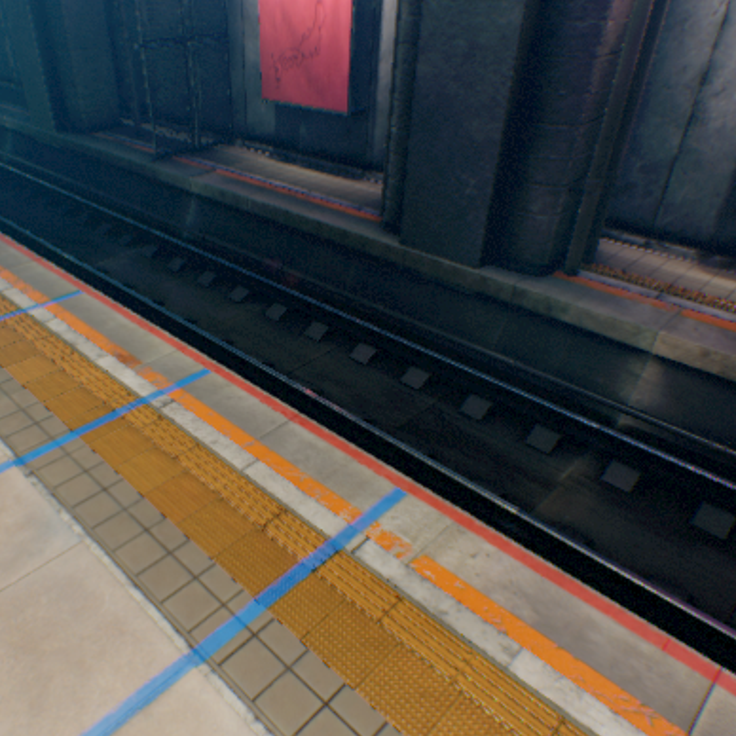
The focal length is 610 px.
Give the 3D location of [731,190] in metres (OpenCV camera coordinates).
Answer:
(5.20, -2.56, 9.87)

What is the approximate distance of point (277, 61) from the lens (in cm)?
1336

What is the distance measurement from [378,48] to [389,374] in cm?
716

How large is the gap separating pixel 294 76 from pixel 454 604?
12004 millimetres

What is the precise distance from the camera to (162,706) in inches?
144

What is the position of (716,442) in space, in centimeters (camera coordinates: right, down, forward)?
(417, 94, 810)

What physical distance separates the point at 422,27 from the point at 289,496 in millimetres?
6991

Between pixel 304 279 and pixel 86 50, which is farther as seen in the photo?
pixel 86 50

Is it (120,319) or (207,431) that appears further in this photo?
(120,319)

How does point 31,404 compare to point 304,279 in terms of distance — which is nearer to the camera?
point 31,404

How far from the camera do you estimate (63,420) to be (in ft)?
19.7

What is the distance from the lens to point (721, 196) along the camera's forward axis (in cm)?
997

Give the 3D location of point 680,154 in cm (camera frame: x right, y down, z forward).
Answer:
(460, -319, 1009)

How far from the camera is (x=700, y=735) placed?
157 inches

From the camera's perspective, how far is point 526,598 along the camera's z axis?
4.72 metres

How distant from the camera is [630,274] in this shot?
9.87m

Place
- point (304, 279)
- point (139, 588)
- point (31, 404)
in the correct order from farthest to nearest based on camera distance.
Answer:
point (304, 279) → point (31, 404) → point (139, 588)

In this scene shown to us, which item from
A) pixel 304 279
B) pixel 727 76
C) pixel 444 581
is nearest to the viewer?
pixel 444 581

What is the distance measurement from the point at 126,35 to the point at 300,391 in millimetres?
12425

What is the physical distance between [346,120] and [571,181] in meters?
6.26

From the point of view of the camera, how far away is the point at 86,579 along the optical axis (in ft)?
14.4

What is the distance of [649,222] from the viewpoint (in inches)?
422

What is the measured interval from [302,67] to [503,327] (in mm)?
7441
